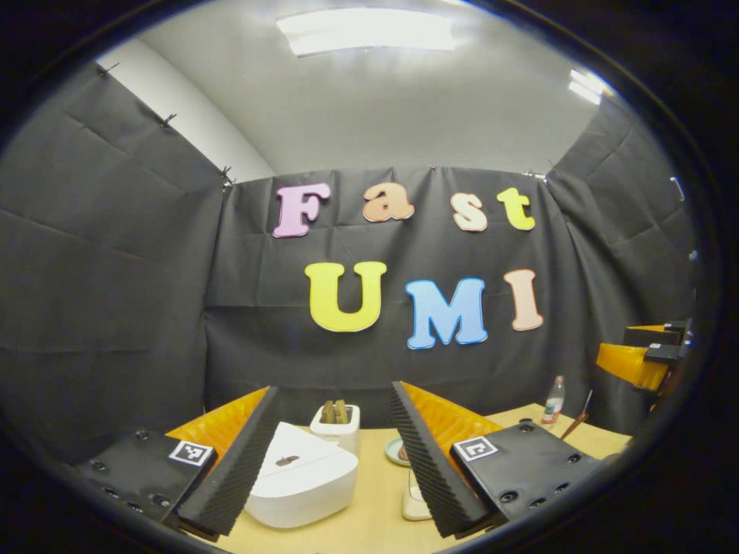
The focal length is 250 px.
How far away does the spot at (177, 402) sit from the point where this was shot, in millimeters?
666mm
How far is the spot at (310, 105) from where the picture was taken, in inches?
73.9in
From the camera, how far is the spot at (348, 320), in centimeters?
102.5cm
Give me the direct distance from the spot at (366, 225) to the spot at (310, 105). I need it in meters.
1.903m
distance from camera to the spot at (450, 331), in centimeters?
99.4cm
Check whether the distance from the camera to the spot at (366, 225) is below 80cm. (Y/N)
N
